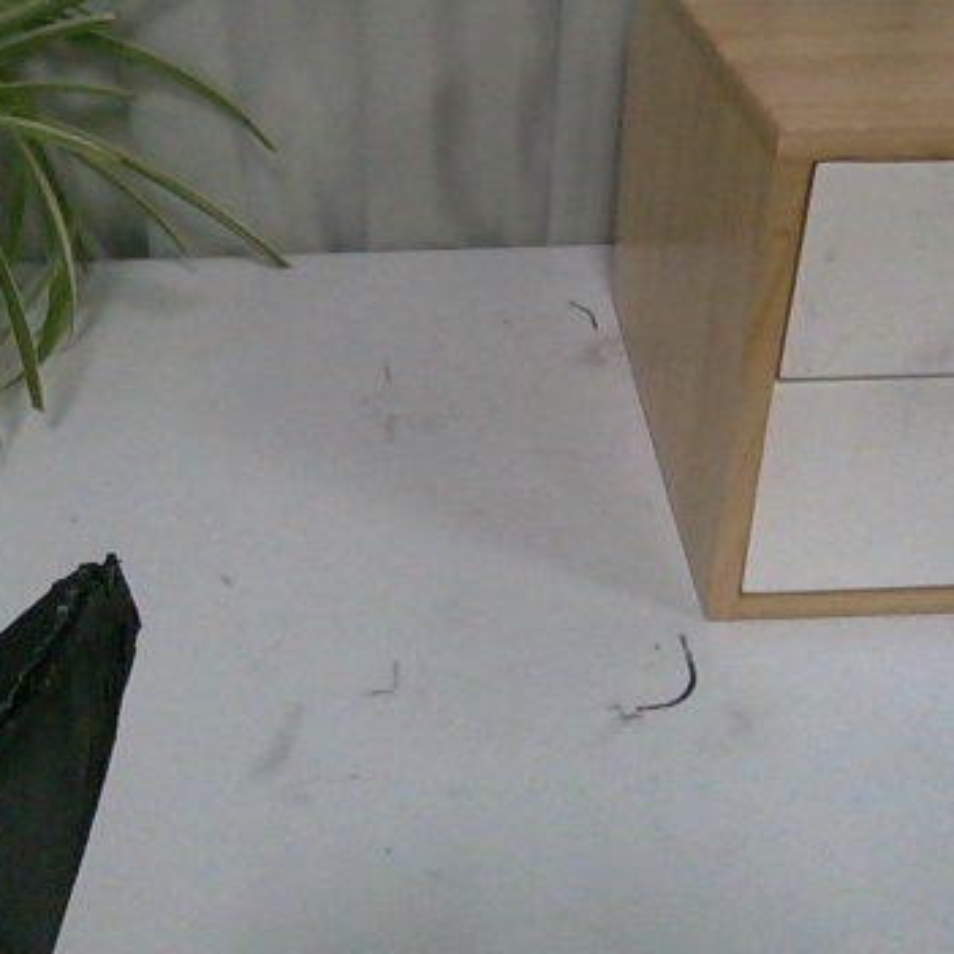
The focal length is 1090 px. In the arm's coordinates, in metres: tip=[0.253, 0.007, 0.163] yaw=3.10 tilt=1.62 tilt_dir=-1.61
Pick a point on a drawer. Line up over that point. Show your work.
Drawer: at (901, 262)
Where the gripper would land: below the image
Gap right in the image ≈ 0.140 m
Gap up in the image ≈ 0.227 m
Image right, in the arm's axes = (cos(yaw), sin(yaw)) = (cos(3.10), sin(3.10)) = (-0.999, 0.042)
Image up, in the arm's axes = (-sin(yaw), cos(yaw)) = (-0.042, -0.999)
Move = gap right × image right + gap up × image up = 0.140 × (-0.999, 0.042) + 0.227 × (-0.042, -0.999) = (-0.149, -0.221) m
Target = tip + move = (0.253, 0.007) + (-0.149, -0.221) = (0.104, -0.214) m
Distance to move = √((-0.149)² + (-0.221)²) = 0.267 m
Already lined up (within 0.02 m)? 0.267 ≥ 0.02, so no
